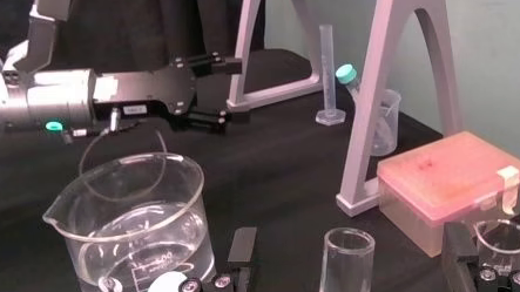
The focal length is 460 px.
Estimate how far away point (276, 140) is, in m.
0.593
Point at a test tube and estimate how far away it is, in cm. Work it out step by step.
Location: (331, 116)
Opposite edges: (330, 25), (330, 124)
Size in the image = 124 - 25 = 99 px
Actual size ≈ 13.6 cm
Depth = focal length × actual size / size in the image = 460 × 13.6 / 99 = 63.2 cm
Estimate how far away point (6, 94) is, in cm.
41.0
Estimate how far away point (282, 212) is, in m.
0.460
